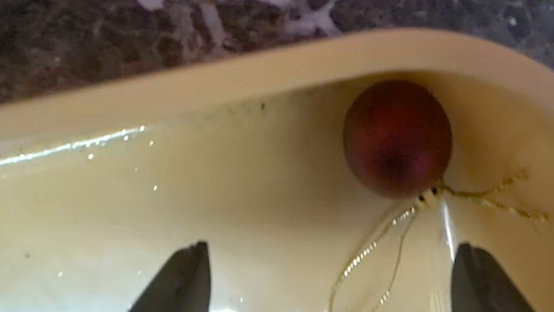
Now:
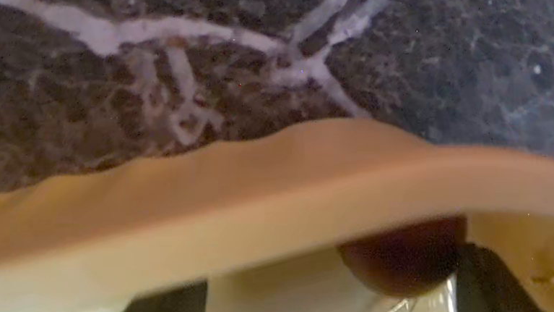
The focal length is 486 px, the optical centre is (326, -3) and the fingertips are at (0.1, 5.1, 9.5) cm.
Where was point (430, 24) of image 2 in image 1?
out of view
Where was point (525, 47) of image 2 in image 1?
[501, 2]
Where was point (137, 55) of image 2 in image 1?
[177, 9]
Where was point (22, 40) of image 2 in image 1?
out of view
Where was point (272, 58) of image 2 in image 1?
[286, 11]
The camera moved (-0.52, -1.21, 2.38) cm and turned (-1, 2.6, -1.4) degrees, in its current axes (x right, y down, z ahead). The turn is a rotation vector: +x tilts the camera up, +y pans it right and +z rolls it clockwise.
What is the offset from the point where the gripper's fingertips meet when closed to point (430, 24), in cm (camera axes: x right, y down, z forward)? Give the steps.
Same point in image 1: out of view, so can't triangulate
Estimated depth ≈ 12.1 cm
Right of the camera = (x − centre x) × depth ÷ focal length = (430 − 326) × 12.1 ÷ 486 = 2.6 cm
Down from the camera = (y − centre y) × depth ÷ focal length = (24 − (-3)) × 12.1 ÷ 486 = 0.7 cm
Offset = (right, down, depth) − fingertips = (2.6, 0.7, 12.1) − (0.1, 5.1, 9.5) = (2.5, -4.4, 2.6) cm
Is that point where the fingertips would close? no
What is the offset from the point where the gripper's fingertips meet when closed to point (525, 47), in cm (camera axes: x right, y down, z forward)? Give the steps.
Same point in image 1: (501, 2)
Lens distortion: small
Corrected for the turn = (501, 2) rotated by (1, -2.6, 1.4) degrees = (476, -3)
Disparity in y = -3 − 47 = -50 px
Pixels from centre = -3 − (-3) = 0 px
Depth = (focal length × move down − pixels from centre × move ahead) ÷ disparity = (486 × (-1.21) − 0 × 2.38) ÷ (-50) = (-588.06 − 0) ÷ (-50) = -588.06 ÷ (-50) = 11.8 cm
Right of the camera = (x − centre x) × depth ÷ focal length = (525 − 326) × 11.8 ÷ 486 = 4.8 cm
Down from the camera = (y − centre y) × depth ÷ focal length = (47 − (-3)) × 11.8 ÷ 486 = 1.2 cm
Offset = (right, down, depth) − fingertips = (4.8, 1.2, 11.8) − (0.1, 5.1, 9.5) = (4.7, -3.9, 2.3) cm
Is that point where the fingertips would close? no
